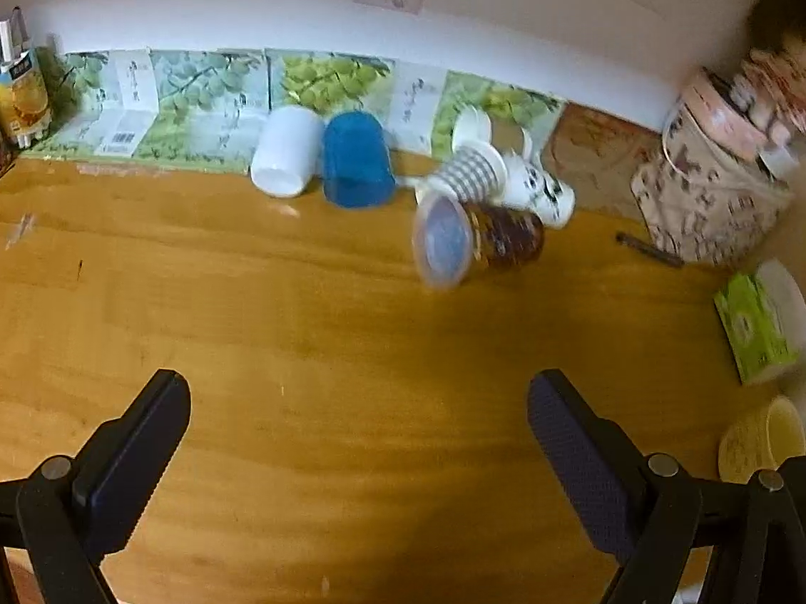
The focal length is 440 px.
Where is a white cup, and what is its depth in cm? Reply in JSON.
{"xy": [287, 158], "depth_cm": 42.8}
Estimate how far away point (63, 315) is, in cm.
34.4
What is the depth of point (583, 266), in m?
0.449
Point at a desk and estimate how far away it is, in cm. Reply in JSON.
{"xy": [282, 347], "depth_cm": 35.7}
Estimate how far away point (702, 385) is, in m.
0.364
